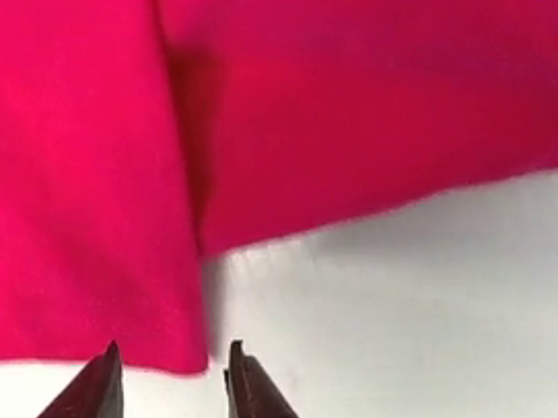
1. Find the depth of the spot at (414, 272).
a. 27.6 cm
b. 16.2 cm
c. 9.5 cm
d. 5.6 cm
b.
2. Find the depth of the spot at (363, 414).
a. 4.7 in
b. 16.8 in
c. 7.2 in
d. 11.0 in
c.
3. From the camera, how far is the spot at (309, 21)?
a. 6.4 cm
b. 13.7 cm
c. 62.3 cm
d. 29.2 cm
b.
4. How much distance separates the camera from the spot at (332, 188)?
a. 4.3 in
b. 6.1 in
b.
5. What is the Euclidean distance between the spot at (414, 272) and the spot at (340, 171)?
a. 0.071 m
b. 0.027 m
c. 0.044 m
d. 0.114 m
b.
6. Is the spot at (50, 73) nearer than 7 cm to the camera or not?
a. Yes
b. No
b.
